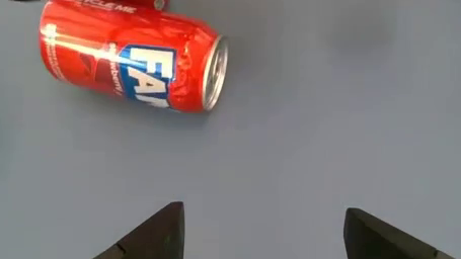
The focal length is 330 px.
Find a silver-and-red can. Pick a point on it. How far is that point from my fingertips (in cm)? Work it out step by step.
Where the fingertips would meet: pixel (268, 223), depth ≈ 10.9 cm
Silver-and-red can: pixel (135, 53), depth ≈ 20.6 cm
Forward = object depth − fingertip depth = 20.6 − 10.9 = 9.7 cm
Right of the fingertips ≈ -7.4 cm
Down from the fingertips ≈ -9.1 cm
Distance = √(forward² + right² + down²) = √(9.7² + (-7.4)² + (-9.1)²) = 15.2 cm
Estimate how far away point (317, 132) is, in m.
0.262
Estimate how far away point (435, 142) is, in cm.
25.5
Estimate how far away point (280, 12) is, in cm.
30.0
